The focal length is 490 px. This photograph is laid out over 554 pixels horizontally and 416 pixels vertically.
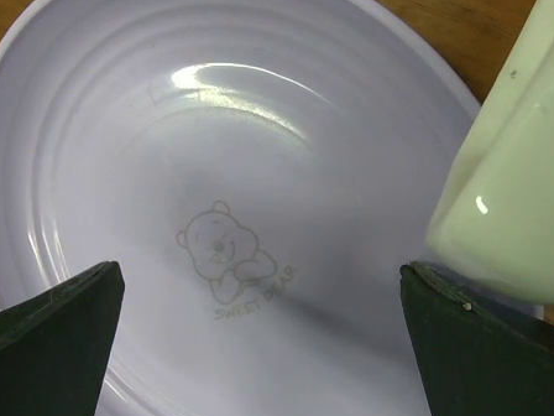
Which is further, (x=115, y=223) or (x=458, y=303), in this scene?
(x=115, y=223)

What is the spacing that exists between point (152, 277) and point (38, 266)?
0.05 meters

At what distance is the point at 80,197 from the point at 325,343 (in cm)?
10.8

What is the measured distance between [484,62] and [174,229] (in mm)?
115

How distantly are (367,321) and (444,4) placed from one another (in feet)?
0.32

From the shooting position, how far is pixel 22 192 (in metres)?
0.19

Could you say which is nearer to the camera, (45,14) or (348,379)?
(45,14)

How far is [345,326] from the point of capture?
0.17 m

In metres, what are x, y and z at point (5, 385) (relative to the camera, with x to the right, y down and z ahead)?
(-0.048, 0.031, 0.083)

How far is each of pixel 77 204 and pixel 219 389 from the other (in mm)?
92

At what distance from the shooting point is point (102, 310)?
5.14 inches

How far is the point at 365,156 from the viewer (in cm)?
14.7

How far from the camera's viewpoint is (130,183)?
0.589 ft

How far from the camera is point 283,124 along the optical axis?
6.04 inches

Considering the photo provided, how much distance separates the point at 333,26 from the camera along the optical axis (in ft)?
0.43

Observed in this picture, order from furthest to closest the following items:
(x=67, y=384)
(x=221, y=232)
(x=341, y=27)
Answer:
(x=221, y=232) → (x=341, y=27) → (x=67, y=384)

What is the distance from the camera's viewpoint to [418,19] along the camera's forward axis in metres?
0.13

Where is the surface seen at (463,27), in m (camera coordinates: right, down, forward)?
(0.049, -0.048, 0.130)

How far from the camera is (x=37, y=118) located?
6.89 inches

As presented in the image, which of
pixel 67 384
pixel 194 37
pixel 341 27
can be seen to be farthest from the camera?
pixel 194 37

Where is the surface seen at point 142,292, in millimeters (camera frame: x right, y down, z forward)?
(-54, 34, 193)

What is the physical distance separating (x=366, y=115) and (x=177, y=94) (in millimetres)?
64

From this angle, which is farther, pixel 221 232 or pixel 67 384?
pixel 221 232
